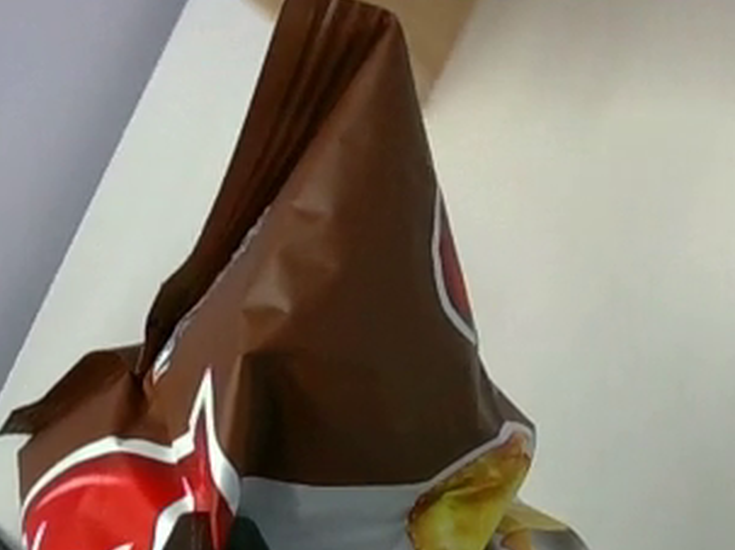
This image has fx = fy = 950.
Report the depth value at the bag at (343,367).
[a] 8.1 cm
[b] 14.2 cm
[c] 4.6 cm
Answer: b
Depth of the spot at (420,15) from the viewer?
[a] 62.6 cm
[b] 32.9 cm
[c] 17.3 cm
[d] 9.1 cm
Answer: a
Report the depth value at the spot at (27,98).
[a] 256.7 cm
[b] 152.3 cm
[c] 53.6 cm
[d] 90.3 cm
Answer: d
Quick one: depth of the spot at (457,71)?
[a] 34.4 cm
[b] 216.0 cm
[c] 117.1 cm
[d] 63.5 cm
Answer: d
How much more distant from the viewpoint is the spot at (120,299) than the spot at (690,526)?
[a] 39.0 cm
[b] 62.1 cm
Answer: a
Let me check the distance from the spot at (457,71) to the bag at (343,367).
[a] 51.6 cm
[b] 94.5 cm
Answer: a
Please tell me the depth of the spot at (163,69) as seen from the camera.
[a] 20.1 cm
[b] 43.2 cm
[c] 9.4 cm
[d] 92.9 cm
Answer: d
